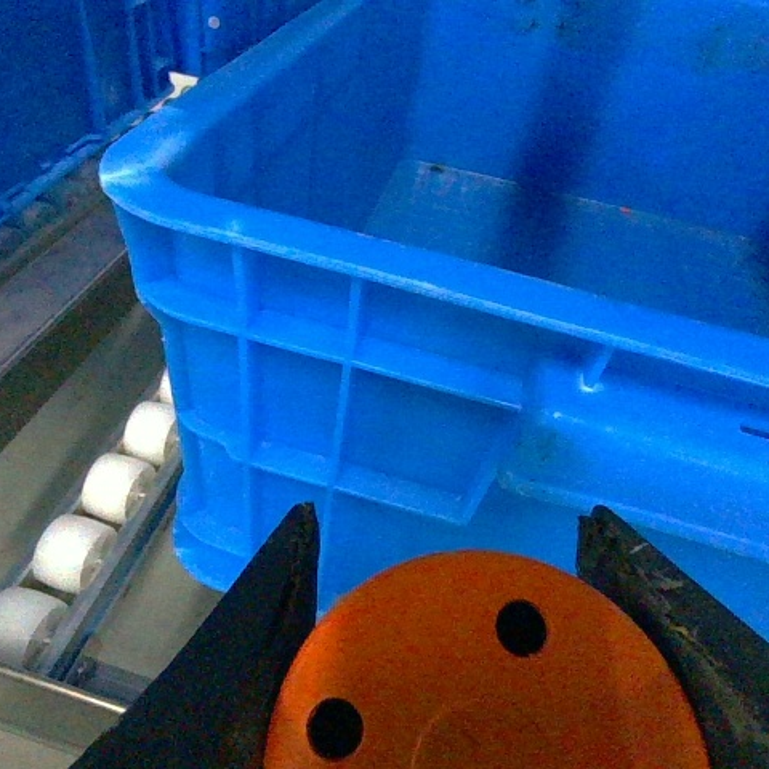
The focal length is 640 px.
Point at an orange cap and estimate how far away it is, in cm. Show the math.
Position in the image: (486, 681)
Edge pixels: (293, 660), (665, 660)
Size in pixels = 665 − 293 = 372 px
True size ≈ 4.1 cm
Distance from the camera = focal length × true size ÷ size in pixels = 640 × 4.1 ÷ 372 = 7.1 cm
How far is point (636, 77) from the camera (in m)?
0.46
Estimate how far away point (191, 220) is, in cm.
13.9
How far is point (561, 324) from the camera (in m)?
0.13
